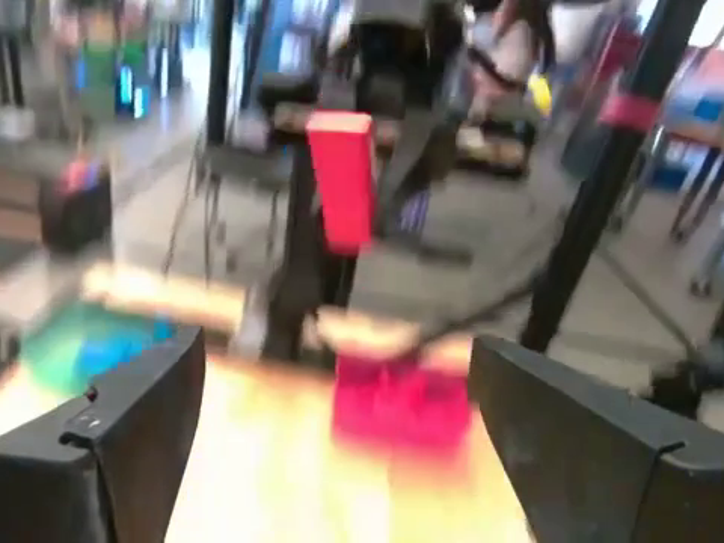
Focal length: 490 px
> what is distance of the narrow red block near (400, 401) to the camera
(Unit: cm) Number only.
70.2
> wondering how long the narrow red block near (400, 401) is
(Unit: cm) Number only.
18.7
